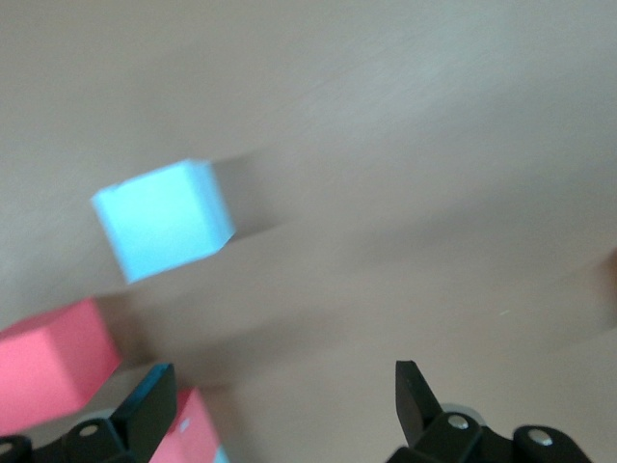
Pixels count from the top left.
[INFO] the red block at (x=59, y=354) depth along approach from the jaw tips (cm): 8
[INFO] fingertip approach offset of the light blue block at (x=166, y=219) (cm): 8
[INFO] lateral correction for the red block at (x=59, y=354) (cm): left 15
